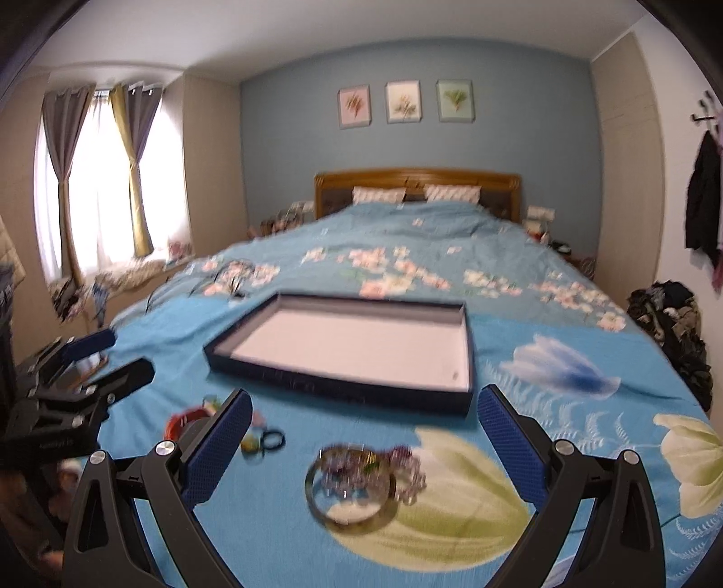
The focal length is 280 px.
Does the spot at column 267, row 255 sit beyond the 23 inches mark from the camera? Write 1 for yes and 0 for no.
1
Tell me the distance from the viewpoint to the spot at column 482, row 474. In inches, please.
The spot at column 482, row 474 sits about 6.6 inches away.
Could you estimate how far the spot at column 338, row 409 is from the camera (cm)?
The spot at column 338, row 409 sits about 24.6 centimetres away.
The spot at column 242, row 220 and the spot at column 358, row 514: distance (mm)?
It comes to 3156 millimetres.
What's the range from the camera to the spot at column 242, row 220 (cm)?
It's about 276.3 centimetres away.
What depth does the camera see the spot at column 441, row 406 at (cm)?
It's about 22.6 centimetres away.
